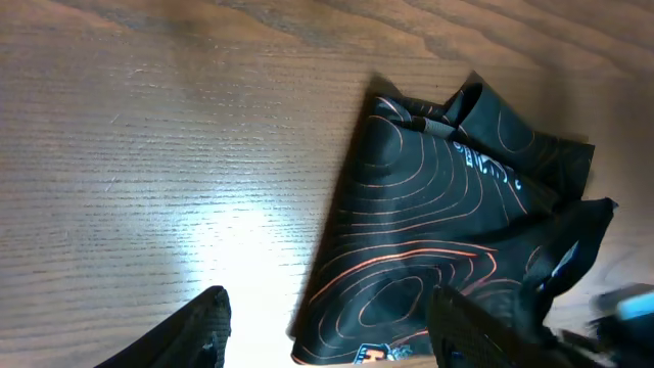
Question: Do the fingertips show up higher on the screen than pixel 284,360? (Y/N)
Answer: Y

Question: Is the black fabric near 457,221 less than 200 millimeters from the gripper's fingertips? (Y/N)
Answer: Y

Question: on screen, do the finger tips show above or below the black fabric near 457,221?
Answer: below

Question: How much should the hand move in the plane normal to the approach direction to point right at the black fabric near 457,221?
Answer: 88 millimeters to the right, 51 millimeters down

